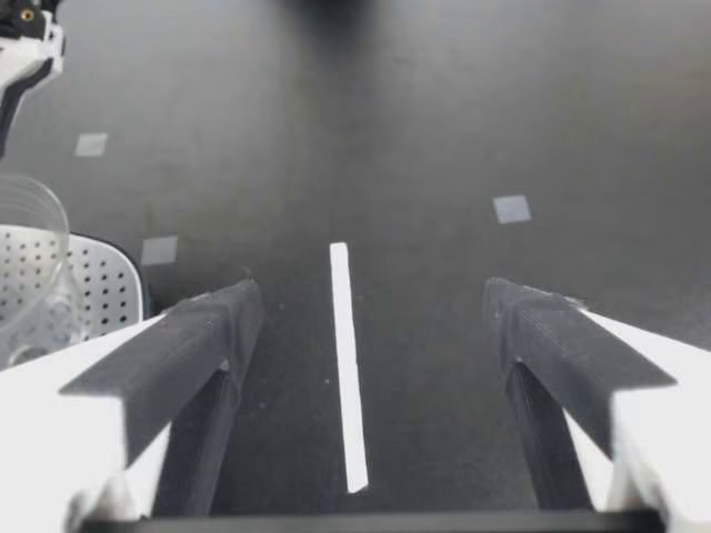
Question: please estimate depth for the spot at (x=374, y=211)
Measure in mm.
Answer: 420 mm.

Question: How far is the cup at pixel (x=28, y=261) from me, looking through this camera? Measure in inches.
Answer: 15.0 in.

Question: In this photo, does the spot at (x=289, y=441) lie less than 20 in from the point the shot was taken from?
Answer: Yes.

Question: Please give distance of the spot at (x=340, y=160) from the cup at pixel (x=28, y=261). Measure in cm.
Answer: 18.8 cm.

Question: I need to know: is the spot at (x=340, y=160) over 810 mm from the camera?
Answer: No.

